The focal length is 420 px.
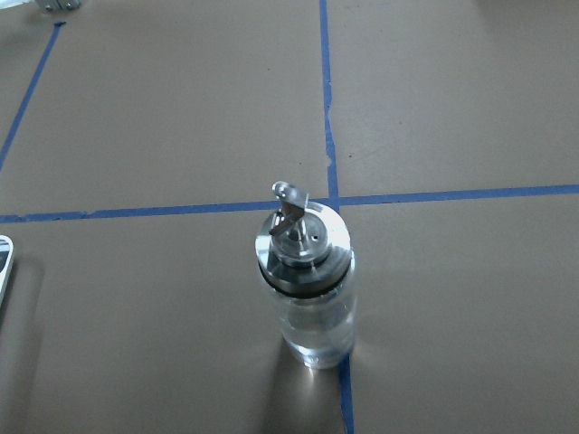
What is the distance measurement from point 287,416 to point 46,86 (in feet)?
1.72

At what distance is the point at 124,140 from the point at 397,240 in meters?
0.34

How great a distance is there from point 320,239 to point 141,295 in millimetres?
247

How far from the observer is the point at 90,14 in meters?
0.64

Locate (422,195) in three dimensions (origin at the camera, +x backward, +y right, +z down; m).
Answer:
(-0.425, 0.134, -0.020)

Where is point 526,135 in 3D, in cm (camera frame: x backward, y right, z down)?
(-45.1, 25.4, -8.7)

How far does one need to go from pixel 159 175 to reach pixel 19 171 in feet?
0.57

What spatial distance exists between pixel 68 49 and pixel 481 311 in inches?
24.92

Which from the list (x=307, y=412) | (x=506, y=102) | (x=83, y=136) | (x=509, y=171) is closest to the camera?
(x=307, y=412)

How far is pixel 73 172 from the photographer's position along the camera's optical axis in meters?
0.48

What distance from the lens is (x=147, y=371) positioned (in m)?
0.36

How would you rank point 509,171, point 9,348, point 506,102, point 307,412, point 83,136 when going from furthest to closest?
point 83,136 → point 506,102 → point 509,171 → point 9,348 → point 307,412

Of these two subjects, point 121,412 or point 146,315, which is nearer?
point 121,412

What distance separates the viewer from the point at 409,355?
1.139ft

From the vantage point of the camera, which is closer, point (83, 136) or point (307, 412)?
point (307, 412)

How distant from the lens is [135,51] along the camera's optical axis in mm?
587

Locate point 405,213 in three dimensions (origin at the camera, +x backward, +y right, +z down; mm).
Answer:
(-416, 114, -2)

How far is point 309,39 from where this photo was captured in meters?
0.57

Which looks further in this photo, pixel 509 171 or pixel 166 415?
pixel 509 171

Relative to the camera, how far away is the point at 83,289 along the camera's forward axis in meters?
0.41

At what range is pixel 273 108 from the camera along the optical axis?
506mm

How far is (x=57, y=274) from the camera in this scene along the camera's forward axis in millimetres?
416

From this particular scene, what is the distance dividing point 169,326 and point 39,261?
0.536 feet
